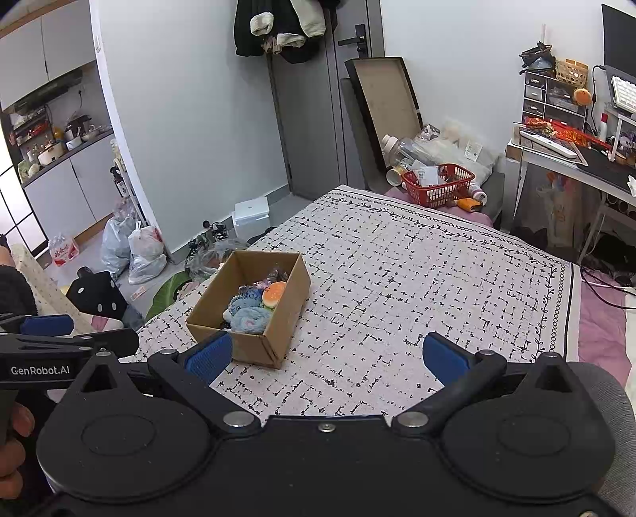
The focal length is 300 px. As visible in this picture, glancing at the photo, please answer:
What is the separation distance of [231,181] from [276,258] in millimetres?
1239

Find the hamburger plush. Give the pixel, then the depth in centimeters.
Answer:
(274, 293), 50.9 centimeters

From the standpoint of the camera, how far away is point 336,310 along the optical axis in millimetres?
559

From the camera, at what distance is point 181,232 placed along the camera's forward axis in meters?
1.510

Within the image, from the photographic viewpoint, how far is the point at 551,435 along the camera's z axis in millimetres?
40

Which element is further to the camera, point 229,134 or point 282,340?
point 229,134

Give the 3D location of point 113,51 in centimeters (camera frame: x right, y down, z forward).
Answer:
(-95.8, -94.4, 80.9)

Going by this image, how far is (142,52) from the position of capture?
0.921 m

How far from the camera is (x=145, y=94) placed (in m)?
1.048

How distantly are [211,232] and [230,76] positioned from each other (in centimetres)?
88.4

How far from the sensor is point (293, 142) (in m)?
1.740

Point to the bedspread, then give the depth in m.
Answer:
[417, 278], 0.589 m

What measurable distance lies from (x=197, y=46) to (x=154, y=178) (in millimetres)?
725

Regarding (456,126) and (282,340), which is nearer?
(282,340)

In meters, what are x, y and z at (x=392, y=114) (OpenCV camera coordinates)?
(0.250, -0.555, 1.004)

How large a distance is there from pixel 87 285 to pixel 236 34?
143.6cm

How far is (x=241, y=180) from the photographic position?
1.690 meters

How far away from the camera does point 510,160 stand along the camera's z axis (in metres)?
0.577

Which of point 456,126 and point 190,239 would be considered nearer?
point 456,126
